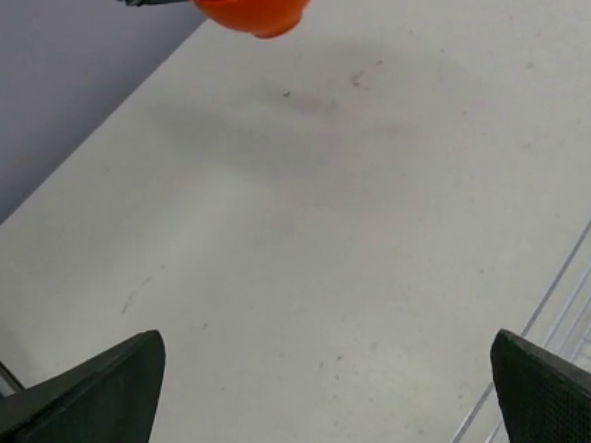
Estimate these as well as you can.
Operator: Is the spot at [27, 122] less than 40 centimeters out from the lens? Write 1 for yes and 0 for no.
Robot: 0
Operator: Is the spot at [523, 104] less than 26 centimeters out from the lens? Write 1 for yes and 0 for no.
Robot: 0
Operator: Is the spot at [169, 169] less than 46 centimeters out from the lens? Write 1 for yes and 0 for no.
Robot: 0
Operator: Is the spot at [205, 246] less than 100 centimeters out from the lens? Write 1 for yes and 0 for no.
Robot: 1
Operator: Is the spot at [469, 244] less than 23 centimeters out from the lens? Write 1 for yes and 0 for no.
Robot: 0
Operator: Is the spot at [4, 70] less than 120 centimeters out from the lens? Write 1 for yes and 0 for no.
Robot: 1
